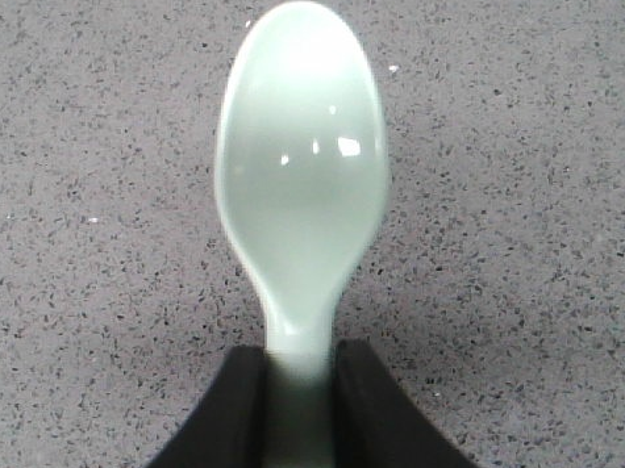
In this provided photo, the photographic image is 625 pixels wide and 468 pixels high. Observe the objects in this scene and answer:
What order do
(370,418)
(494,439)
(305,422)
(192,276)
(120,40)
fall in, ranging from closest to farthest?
1. (370,418)
2. (305,422)
3. (494,439)
4. (192,276)
5. (120,40)

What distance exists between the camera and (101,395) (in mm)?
280

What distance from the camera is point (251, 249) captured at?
12.9 cm

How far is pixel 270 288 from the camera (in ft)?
0.403

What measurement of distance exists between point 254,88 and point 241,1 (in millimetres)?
208

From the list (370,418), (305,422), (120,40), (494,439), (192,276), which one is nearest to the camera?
(370,418)

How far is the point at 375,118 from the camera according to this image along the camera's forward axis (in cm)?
13.7

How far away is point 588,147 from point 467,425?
0.133 meters

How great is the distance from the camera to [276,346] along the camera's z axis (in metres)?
0.117

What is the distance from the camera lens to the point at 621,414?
0.879ft

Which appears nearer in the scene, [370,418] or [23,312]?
[370,418]

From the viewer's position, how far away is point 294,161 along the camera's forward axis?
13.4 cm

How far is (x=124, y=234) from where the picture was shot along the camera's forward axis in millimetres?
297

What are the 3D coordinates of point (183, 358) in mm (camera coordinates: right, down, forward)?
(-56, 54, 282)

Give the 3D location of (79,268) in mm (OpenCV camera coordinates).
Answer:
(-106, 16, 294)

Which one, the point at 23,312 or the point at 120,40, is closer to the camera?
the point at 23,312

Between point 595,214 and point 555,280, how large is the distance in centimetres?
3.5

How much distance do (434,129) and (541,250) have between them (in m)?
0.071

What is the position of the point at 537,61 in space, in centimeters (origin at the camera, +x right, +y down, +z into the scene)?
(10.5, -8.1, 30.7)

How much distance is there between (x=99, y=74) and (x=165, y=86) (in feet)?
0.112

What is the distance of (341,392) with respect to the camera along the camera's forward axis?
0.103 metres

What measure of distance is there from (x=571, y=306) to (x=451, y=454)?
21.7cm

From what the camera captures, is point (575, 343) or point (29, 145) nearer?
point (575, 343)
